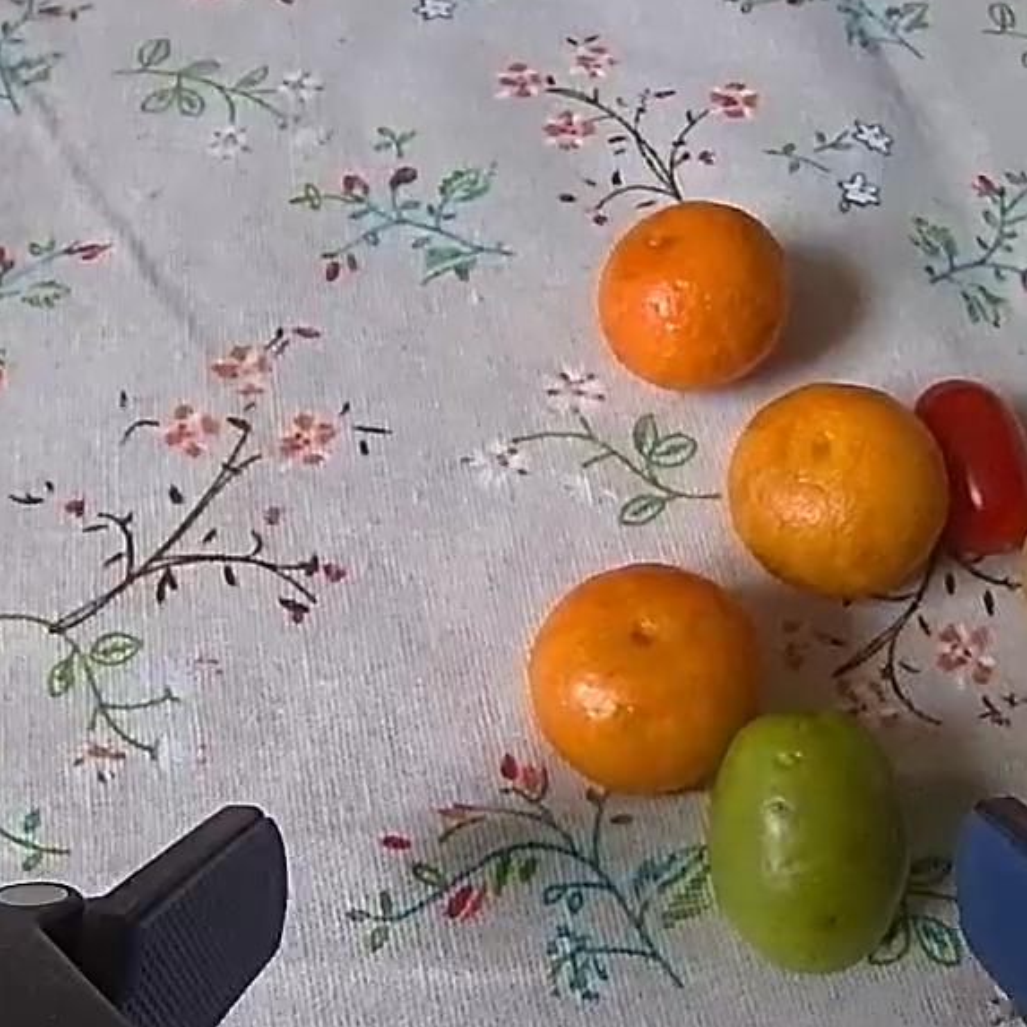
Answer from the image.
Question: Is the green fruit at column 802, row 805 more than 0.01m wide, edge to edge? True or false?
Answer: true

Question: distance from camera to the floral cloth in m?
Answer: 0.220m

